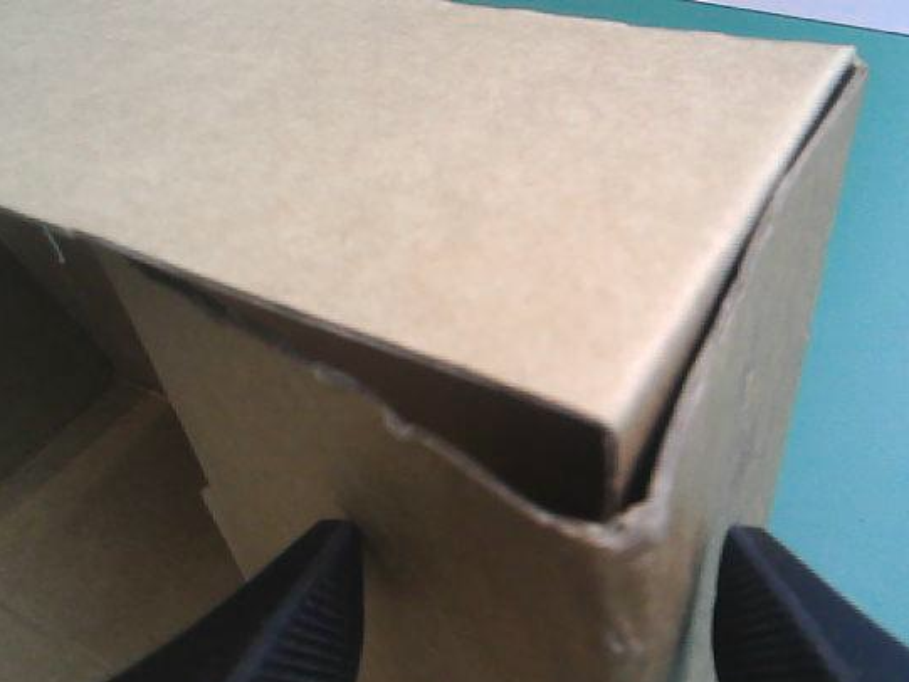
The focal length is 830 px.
Required end-effector translation to the box at <459, 272>? Use cm. Positive means right and down and forward.
=> (-1.0, -4.9, -1.0)
